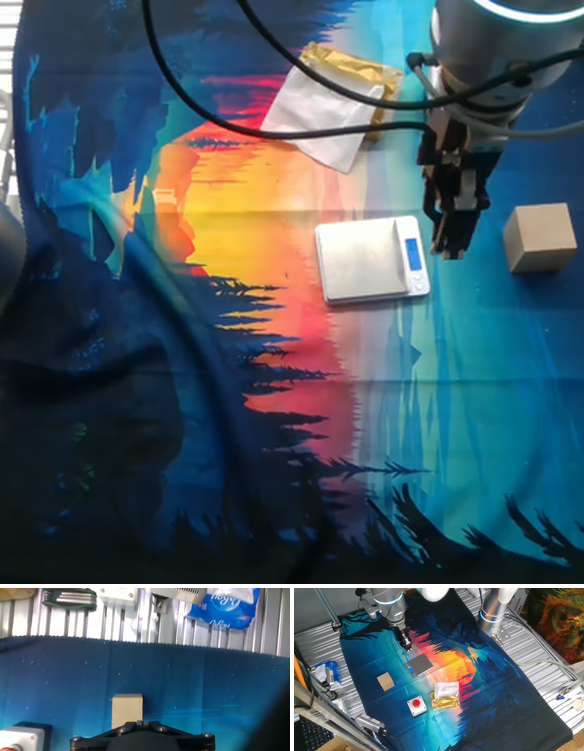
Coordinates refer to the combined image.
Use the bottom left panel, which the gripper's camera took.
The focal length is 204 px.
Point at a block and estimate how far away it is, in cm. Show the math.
Location: (128, 710)
Edges: (112, 711), (142, 711)
Apparent size = 142 − 112 = 30 px
Real size ≈ 5.9 cm
Depth = focal length × real size ÷ apparent size = 204 × 5.9 ÷ 30 = 40.1 cm
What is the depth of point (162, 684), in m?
0.459
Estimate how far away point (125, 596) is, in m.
0.385
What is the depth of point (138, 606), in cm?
45.7
